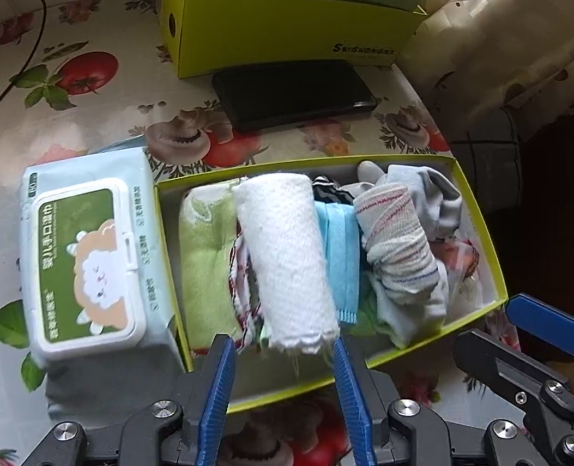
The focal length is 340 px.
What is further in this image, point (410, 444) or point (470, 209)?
point (470, 209)

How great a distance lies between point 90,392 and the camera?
149 millimetres

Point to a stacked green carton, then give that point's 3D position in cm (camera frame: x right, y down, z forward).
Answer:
(284, 7), at (-0.1, -20.3, 25.2)

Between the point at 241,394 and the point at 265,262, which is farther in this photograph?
the point at 241,394

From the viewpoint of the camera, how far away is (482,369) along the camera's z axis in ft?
0.358

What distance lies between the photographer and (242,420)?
7.92 inches

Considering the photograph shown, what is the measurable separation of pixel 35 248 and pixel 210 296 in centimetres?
10.8

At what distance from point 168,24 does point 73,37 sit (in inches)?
5.10

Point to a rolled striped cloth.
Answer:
(397, 248)

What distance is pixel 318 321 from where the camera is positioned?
0.540 feet

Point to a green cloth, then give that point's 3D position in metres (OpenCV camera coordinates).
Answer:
[204, 264], at (-0.051, 0.019, 0.202)

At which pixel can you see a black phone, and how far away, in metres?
(294, 92), 0.307 metres

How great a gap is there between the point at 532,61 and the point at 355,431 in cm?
50.9

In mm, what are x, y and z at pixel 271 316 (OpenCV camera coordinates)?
(-8, 43, 171)

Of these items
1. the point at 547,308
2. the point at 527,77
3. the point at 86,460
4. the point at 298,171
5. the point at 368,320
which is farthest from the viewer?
the point at 527,77

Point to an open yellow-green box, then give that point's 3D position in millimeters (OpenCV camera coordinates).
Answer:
(475, 216), at (185, -19, 293)

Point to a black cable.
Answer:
(16, 80)

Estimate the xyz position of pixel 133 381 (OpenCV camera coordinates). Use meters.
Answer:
(-0.084, 0.079, 0.156)

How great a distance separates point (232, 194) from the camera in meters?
0.203

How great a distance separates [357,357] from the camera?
0.103 metres

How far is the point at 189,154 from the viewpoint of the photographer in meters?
0.263

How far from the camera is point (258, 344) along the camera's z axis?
183 mm

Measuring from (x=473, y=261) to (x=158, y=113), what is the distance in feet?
0.988
